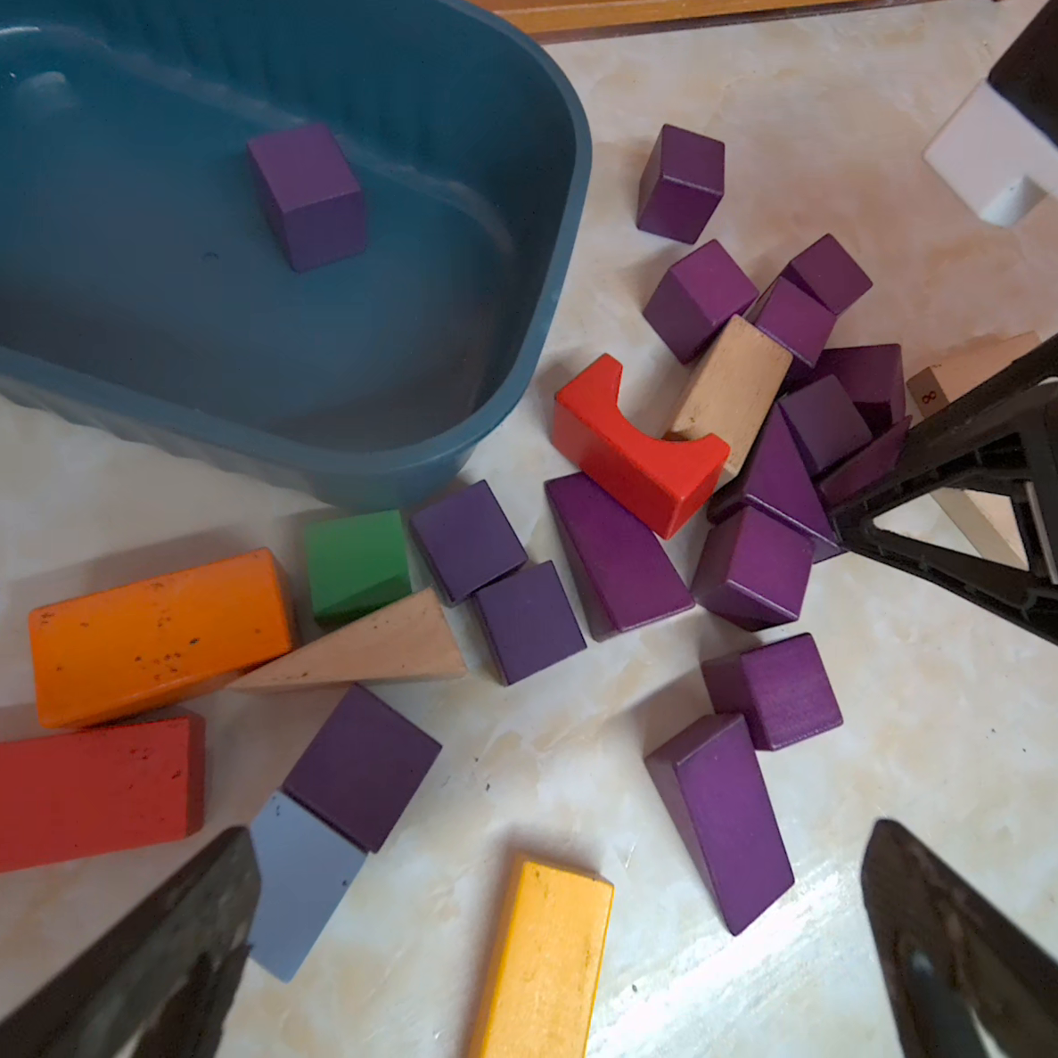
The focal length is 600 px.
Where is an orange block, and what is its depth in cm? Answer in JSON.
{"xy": [139, 647], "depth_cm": 15.5}
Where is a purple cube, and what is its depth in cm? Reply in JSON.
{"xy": [311, 194], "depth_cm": 20.4}
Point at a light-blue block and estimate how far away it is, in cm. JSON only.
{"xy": [306, 859], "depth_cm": 15.0}
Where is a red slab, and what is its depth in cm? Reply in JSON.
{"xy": [26, 803], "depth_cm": 15.2}
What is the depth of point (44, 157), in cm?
21.7
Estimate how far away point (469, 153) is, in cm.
23.5
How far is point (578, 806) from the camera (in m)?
0.197
